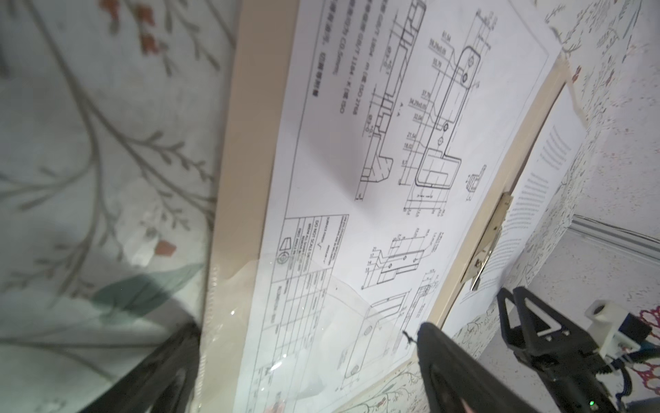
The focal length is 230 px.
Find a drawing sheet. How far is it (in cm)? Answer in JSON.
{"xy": [416, 79], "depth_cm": 10.4}
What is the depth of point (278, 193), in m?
0.088
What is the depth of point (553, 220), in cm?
46.3
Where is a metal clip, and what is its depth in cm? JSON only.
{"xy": [493, 228], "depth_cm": 24.2}
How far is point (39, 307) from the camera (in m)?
0.061
